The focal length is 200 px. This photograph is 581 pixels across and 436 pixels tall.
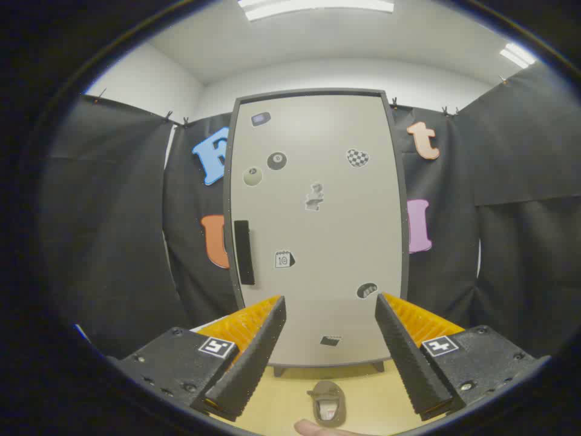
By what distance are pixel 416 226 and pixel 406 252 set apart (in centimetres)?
74.3

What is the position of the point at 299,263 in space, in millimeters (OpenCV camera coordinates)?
(17, 103, 388)

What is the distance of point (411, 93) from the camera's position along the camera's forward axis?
104.4 cm

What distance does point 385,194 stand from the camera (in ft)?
1.176

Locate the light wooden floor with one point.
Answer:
[283, 399]

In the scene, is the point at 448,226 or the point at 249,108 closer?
the point at 249,108

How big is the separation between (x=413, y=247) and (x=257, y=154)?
0.979 m

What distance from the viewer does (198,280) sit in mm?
1061

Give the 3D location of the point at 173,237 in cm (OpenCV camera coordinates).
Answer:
(-74.9, 12.5, 110.2)

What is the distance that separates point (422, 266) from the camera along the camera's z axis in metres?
0.904

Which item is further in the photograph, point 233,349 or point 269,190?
point 269,190

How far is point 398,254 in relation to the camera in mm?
350

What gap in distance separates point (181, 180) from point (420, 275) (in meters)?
1.608

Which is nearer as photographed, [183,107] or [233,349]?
[233,349]

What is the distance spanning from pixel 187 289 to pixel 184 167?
0.883 meters

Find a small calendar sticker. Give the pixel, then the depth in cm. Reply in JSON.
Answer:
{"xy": [284, 259], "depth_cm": 39.4}

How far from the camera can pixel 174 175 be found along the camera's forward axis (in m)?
1.145

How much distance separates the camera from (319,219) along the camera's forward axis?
384 millimetres

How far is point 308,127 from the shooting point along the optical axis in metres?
0.391
